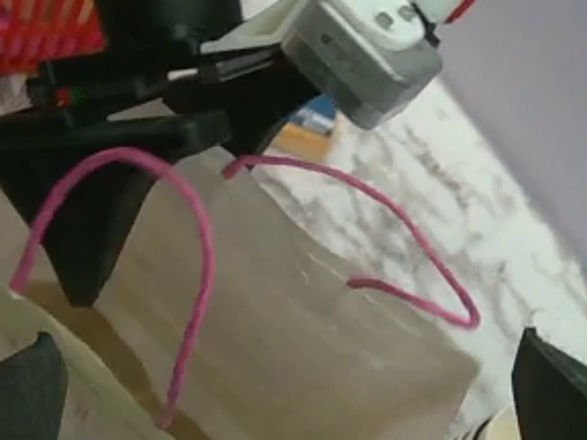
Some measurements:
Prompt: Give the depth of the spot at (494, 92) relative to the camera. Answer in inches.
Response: 31.4

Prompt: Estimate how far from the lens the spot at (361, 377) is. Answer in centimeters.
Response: 37.8

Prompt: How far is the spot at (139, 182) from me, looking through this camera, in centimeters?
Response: 28.8

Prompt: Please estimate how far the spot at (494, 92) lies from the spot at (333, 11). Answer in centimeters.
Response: 57.7

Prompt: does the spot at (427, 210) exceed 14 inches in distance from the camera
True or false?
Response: True.

